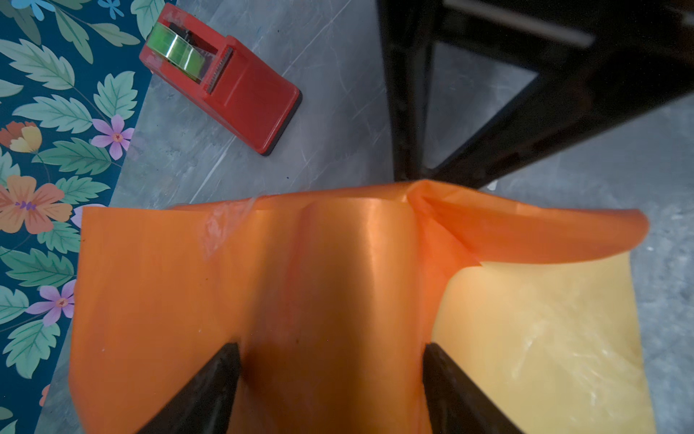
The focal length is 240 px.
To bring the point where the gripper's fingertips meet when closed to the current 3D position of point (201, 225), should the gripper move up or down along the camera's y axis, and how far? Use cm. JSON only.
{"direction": "up", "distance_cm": 4.9}

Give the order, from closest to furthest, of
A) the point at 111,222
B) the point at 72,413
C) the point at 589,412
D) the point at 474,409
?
the point at 474,409 < the point at 589,412 < the point at 111,222 < the point at 72,413

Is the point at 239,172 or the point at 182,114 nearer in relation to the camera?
the point at 239,172

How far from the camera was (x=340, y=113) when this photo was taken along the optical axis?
0.622 ft

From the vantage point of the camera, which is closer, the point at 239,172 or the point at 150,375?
the point at 150,375

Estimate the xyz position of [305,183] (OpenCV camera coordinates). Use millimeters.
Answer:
(-22, -27, 192)

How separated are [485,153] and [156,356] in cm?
16.2

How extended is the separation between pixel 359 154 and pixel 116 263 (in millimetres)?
164

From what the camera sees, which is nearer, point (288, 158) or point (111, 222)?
point (111, 222)

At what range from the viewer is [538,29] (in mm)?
46

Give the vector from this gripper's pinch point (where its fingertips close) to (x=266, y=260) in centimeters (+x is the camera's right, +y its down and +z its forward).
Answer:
(-2.6, -3.6, 0.4)

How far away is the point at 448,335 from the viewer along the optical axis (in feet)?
0.380

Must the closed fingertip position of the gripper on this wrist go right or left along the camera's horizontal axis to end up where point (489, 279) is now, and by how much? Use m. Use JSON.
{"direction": "right", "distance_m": 0.077}

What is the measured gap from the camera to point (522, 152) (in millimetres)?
67

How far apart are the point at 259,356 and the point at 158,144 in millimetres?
345

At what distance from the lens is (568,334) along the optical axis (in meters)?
0.106

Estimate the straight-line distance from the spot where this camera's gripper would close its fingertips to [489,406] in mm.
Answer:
52

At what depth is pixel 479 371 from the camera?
11.3 cm

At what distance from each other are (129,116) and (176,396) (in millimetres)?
488

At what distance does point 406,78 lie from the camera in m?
0.066

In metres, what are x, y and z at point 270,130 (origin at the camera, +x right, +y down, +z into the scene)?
(-0.053, -0.071, 0.205)

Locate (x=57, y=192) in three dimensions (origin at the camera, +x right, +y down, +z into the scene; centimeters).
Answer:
(-39.4, -3.8, 34.4)

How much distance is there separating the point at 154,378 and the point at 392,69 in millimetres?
156

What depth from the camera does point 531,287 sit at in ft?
0.372

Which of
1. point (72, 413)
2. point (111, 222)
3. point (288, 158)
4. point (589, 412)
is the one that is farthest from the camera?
point (72, 413)

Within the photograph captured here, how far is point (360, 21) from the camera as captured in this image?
7.81 inches

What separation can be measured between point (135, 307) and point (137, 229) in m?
0.040
